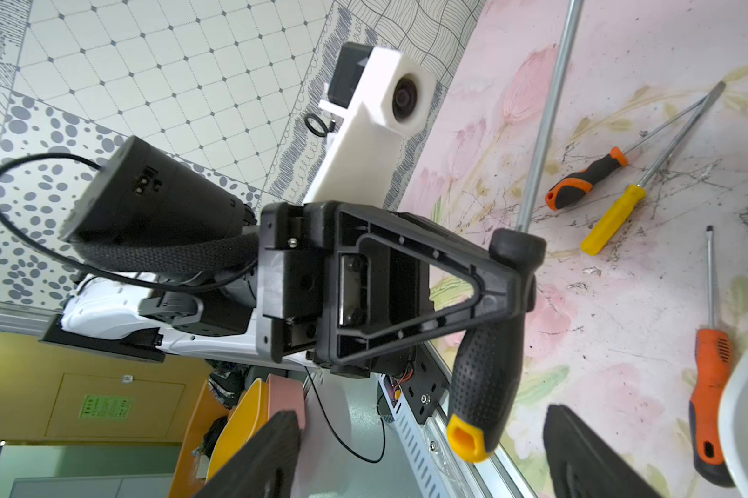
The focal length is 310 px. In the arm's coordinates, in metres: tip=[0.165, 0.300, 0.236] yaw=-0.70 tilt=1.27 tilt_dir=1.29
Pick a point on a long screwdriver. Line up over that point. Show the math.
Long screwdriver: pixel (488, 360)
Where the gripper would land: (691, 455)
Error right in the image: about 0.007 m (measured in the arm's xy plane; from this camera angle, the point appears left of the landing spot)
Error up in the image: about 0.021 m
Image right, in the arm's axes = (cos(yaw), sin(yaw)) = (cos(-0.70), sin(-0.70)) = (0.765, -0.644)
Image up, in the arm's axes = (-sin(yaw), cos(yaw)) = (0.644, 0.765)
Move = error right * image right + error up * image up = 0.007 * (0.765, -0.644) + 0.021 * (0.644, 0.765) = (0.019, 0.012) m
New position = tip + move = (0.165, 0.300) + (0.019, 0.012) = (0.184, 0.312) m
Distance to move = sqrt(0.019^2 + 0.012^2) = 0.022 m
Lined up before moving (within 0.02 m)? 0.022 >= 0.02, so no
